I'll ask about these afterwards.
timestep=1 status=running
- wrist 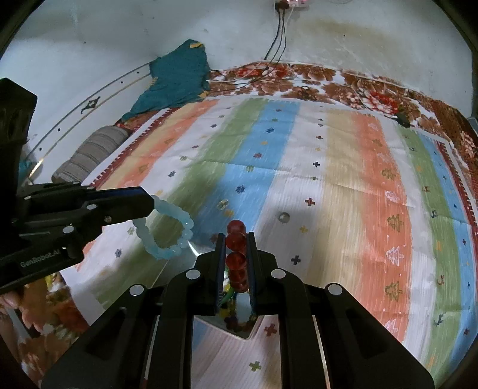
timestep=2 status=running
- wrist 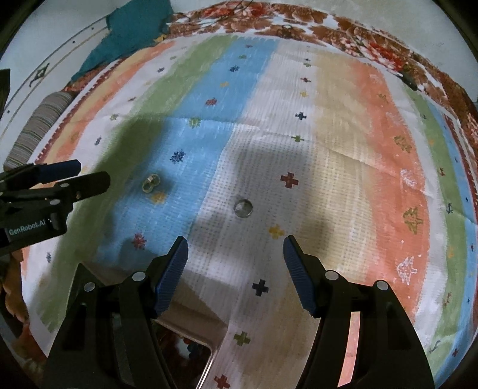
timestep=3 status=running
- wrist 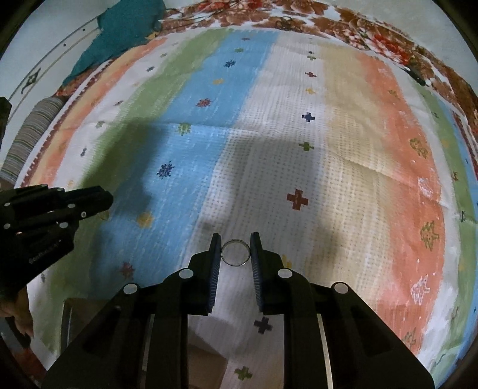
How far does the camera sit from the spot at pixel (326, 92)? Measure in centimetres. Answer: 21.7
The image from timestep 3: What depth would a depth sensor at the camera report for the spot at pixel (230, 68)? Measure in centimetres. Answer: 26.0
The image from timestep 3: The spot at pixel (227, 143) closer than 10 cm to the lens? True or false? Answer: false
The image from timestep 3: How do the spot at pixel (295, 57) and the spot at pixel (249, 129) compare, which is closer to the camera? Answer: spot at pixel (249, 129)
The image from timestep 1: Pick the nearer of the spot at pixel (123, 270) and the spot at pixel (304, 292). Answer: spot at pixel (304, 292)
